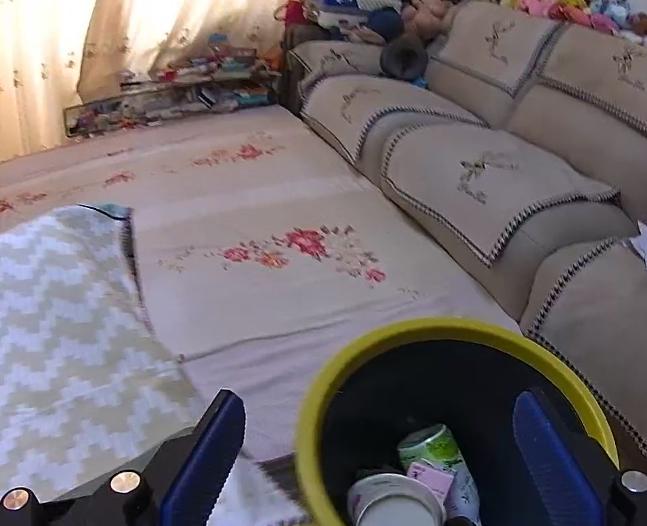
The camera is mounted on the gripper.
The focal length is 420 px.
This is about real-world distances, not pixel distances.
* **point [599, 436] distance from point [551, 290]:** 0.660 meters
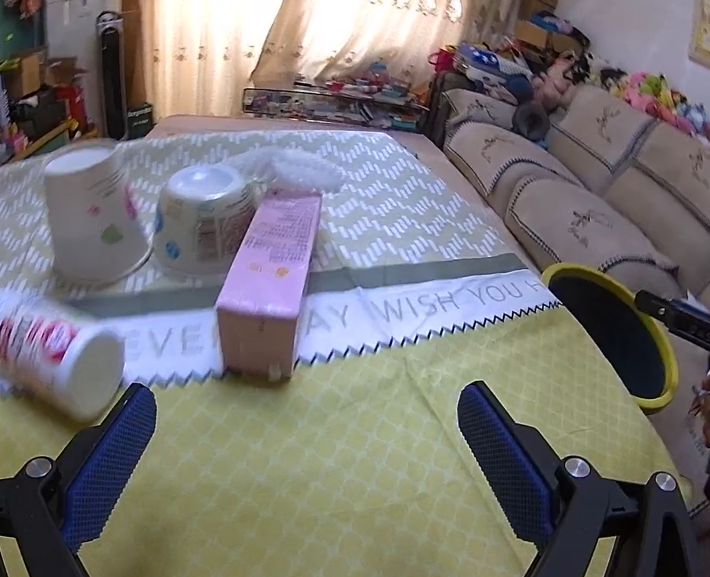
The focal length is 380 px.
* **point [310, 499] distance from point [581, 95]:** 2.450 meters
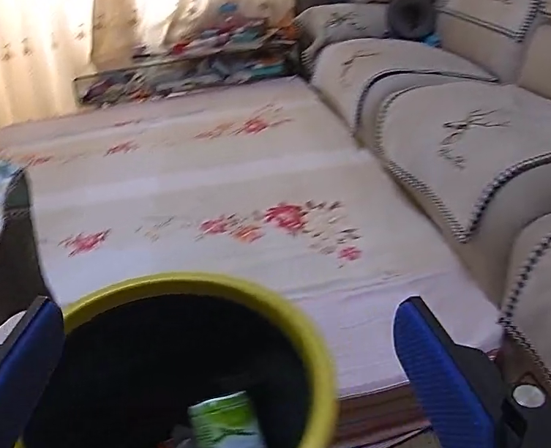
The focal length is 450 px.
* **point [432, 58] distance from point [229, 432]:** 1.566 meters
